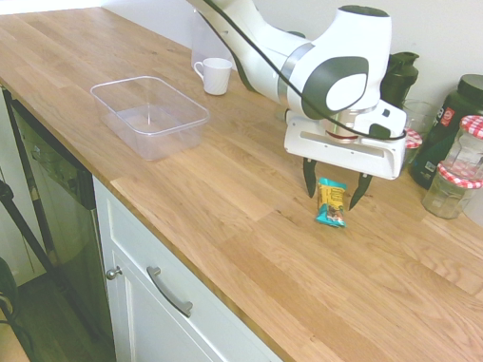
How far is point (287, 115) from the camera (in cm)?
64.9
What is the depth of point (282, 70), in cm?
48.1
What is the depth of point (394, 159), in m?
0.57
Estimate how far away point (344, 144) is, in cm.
60.7
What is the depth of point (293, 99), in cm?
47.8
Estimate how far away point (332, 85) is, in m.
0.45
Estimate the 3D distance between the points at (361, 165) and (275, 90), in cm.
21.5
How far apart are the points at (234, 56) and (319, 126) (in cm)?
18.8
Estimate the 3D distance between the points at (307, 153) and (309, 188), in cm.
8.5
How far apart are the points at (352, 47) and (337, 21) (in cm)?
4.3
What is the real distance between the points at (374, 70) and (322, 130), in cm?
13.4
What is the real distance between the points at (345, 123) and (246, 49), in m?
0.18
